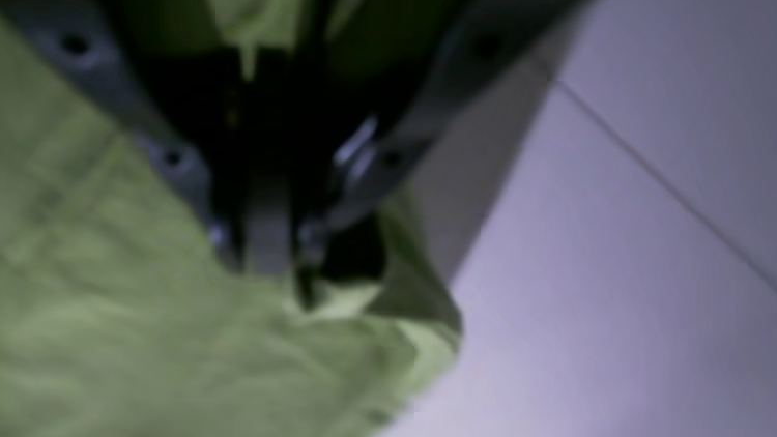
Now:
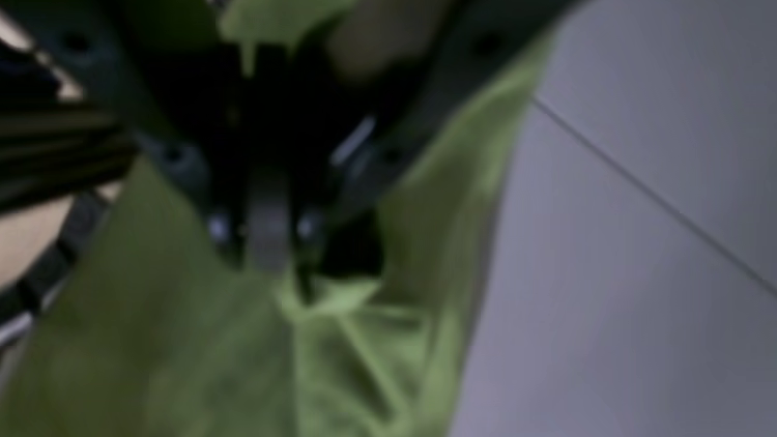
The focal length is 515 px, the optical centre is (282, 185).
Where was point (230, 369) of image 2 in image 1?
[55, 193]
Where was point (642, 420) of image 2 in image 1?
[439, 223]
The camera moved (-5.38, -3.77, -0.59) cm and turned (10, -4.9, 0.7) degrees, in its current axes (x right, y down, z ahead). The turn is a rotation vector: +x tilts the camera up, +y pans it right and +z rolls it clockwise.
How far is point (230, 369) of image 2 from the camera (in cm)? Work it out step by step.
Match in image 1: (55, 193)
Lens distortion: too large to triangulate
Depth by eye ≈ 23.7 cm
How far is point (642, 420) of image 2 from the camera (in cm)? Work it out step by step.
Match in image 1: (439, 223)
Lens distortion: too large to triangulate
Depth by eye ≈ 21.4 cm
